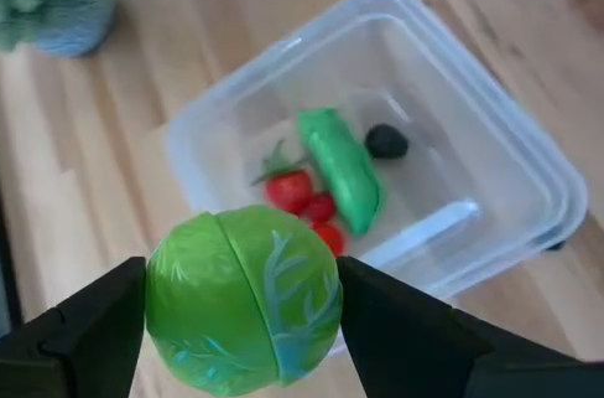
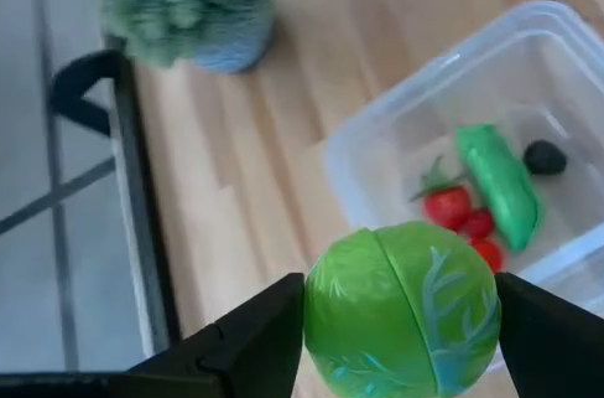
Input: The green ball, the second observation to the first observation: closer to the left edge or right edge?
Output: left edge
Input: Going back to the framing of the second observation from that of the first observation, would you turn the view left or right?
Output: left
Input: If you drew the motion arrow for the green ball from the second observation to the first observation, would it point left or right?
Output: left
